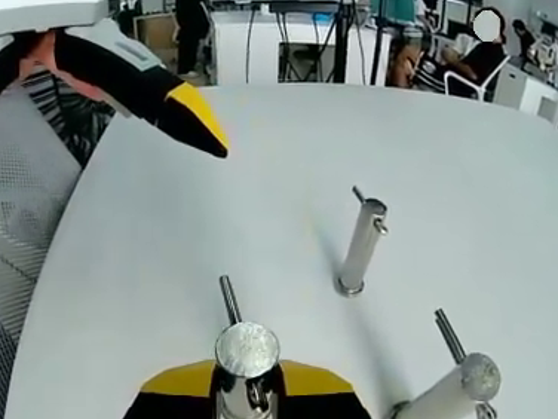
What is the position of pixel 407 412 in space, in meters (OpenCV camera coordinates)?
(0.061, 0.088, 0.111)

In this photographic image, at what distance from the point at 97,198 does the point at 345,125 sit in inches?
12.07

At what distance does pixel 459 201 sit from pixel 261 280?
219 mm

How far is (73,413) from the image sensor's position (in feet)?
0.351

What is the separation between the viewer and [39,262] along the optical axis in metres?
0.205

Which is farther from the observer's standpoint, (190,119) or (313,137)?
(313,137)

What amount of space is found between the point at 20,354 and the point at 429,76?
7.751 ft

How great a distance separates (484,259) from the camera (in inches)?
8.59

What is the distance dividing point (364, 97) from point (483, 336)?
438 millimetres

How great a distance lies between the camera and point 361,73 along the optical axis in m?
1.857

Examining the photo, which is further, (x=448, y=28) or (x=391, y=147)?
(x=448, y=28)

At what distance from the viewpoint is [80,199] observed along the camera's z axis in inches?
9.63

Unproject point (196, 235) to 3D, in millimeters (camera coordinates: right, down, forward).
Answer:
(-58, 18, 218)

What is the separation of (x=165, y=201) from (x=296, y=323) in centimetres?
14.9

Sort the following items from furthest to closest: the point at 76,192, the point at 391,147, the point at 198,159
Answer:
the point at 391,147, the point at 198,159, the point at 76,192

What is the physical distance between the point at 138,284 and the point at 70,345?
0.194 ft

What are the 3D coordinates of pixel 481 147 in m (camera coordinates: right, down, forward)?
(0.314, -0.096, 0.405)

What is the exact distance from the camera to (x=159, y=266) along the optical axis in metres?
0.192

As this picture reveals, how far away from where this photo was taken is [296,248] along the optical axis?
215mm

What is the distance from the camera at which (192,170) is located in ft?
0.948

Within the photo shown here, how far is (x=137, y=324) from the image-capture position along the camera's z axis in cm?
15.7

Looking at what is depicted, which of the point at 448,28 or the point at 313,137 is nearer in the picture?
the point at 313,137

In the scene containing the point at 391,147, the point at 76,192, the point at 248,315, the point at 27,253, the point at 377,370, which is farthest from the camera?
the point at 391,147
